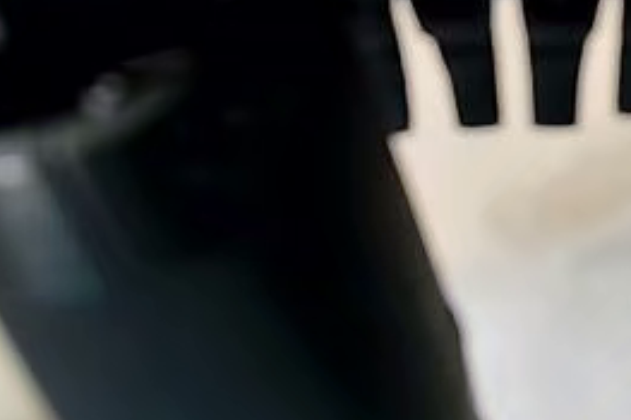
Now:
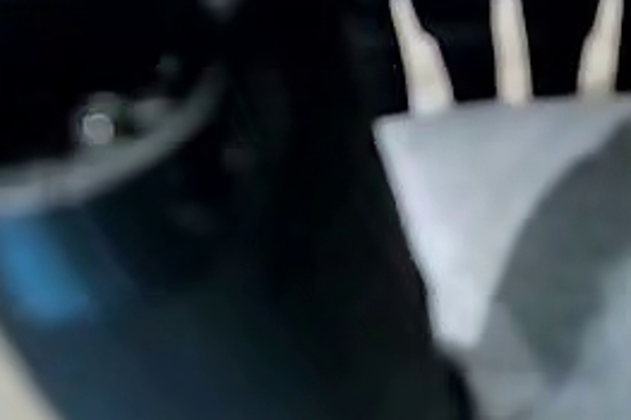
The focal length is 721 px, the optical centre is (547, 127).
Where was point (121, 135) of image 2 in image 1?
on the gripper
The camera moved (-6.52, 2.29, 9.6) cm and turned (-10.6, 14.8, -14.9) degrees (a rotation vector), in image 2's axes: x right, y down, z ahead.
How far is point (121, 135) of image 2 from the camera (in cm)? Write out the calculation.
Match in image 1: it moves with the camera, so can't triangulate
Depth by eye ≈ 5.2 cm
